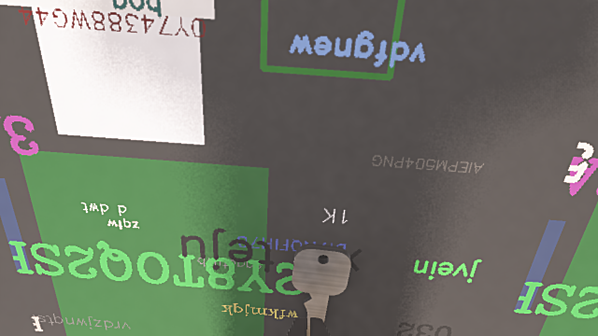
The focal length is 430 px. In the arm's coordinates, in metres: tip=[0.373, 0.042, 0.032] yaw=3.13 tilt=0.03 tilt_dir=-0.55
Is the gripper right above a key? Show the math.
Key: at (320, 276)
Where the gripper would land: (309, 294)
Error right in the image ≈ 0.004 m
Error up in the image ≈ 0.012 m
Image right, in the arm's axes = (cos(yaw), sin(yaw)) = (cos(3.13), sin(3.13)) = (-1.000, 0.012)
Image up, in the arm's axes = (-sin(yaw), cos(yaw)) = (-0.012, -1.000)
Move = error right × image right + error up × image up = 0.004 × (-1.000, 0.012) + 0.012 × (-0.012, -1.000) = (-0.004, -0.012) m
Target = tip + move = (0.373, 0.042) + (-0.004, -0.012) = (0.369, 0.030) m
Distance to move = √((-0.004)² + (-0.012)²) = 0.013 m
Lined up (within 0.02 m)? 0.013 < 0.02, so yes
